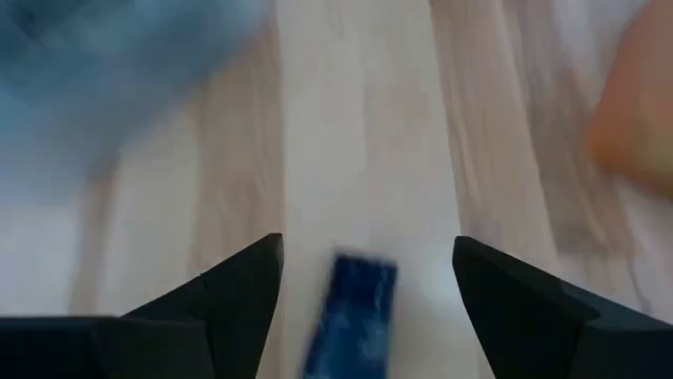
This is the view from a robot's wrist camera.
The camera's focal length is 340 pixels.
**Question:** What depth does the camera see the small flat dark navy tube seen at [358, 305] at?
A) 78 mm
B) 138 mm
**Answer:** B

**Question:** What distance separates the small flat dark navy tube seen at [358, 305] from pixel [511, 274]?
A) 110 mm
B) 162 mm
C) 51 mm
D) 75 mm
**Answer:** D

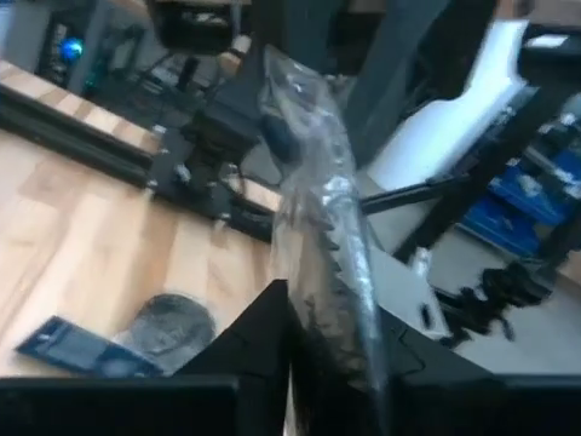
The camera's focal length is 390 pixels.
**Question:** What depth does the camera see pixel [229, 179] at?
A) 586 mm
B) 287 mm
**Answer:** A

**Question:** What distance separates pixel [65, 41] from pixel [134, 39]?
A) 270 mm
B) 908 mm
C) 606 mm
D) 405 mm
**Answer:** C

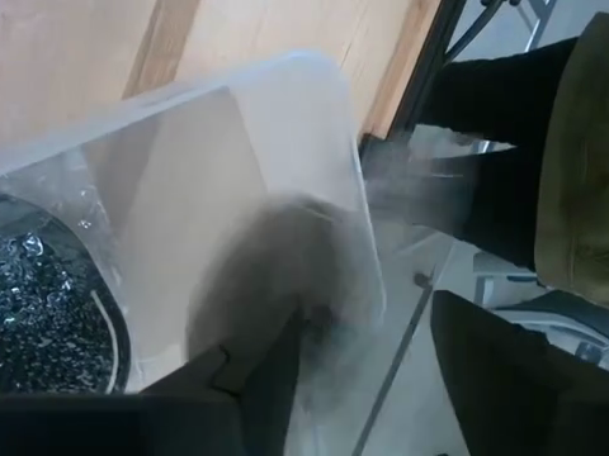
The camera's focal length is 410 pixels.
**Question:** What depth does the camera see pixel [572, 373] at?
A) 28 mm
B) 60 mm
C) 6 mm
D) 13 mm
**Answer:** B

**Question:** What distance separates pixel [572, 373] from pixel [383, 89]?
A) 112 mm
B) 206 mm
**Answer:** B

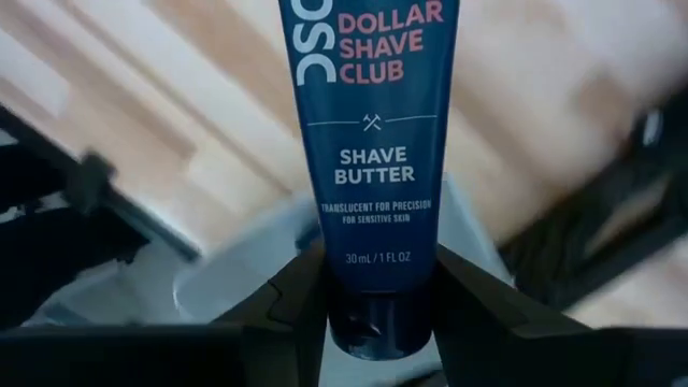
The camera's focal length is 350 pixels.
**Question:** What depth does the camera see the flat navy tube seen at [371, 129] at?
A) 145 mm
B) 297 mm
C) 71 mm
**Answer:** C

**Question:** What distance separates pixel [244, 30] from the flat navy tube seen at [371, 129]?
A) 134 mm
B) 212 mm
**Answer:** B

